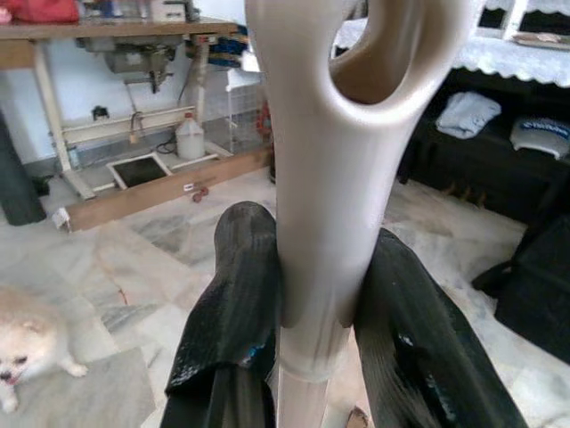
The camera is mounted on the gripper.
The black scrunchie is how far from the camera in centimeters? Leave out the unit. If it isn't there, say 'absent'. absent
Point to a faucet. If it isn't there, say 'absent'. absent
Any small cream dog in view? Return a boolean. true
